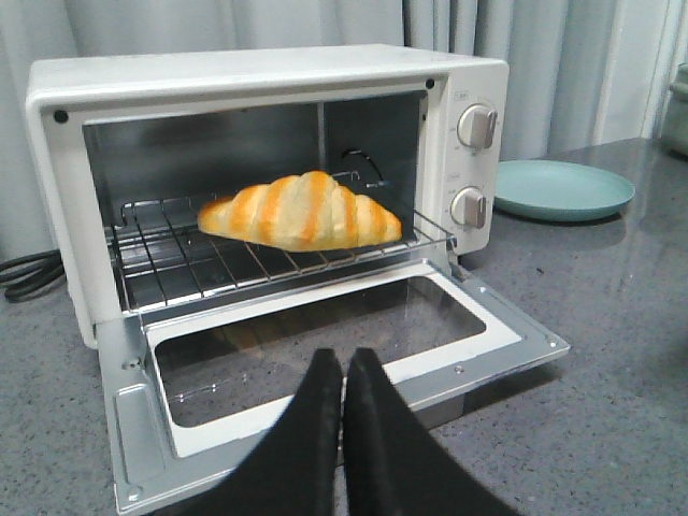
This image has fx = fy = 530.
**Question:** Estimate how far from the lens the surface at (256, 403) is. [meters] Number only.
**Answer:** 0.364

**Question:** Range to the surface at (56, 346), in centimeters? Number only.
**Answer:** 43.5

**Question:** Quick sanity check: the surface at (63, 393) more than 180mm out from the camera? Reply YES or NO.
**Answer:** YES

